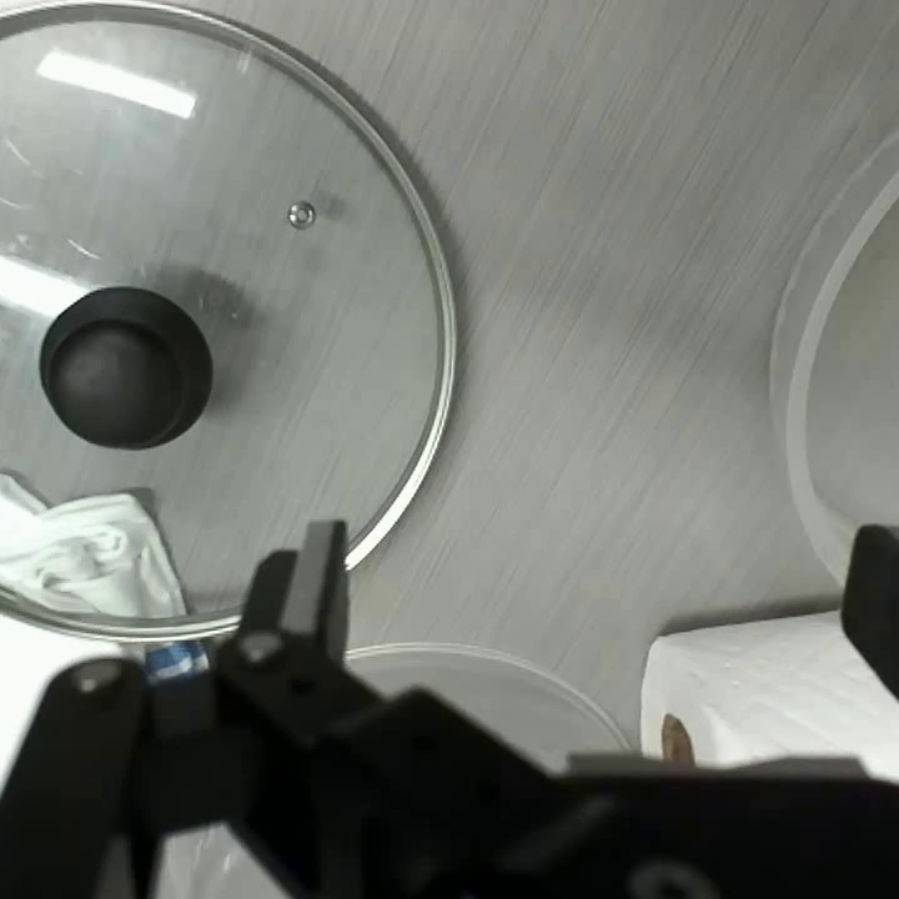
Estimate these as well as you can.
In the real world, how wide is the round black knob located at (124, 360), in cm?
5.4 cm
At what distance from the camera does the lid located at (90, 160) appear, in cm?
32.7 cm
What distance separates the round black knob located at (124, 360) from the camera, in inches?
11.6 in
